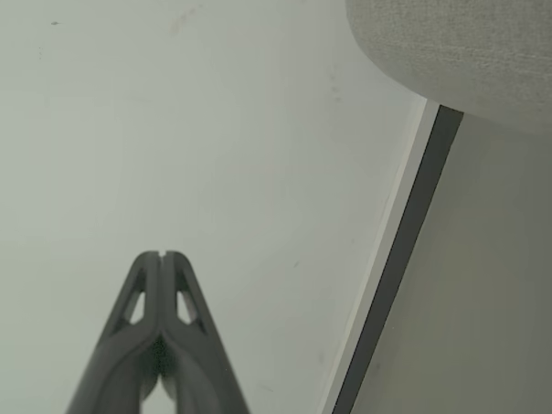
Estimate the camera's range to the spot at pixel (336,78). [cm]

Roughly 67.6cm.

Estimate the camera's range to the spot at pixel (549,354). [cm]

Roughly 59.1cm.

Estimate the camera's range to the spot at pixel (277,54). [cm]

Roughly 63.6cm.

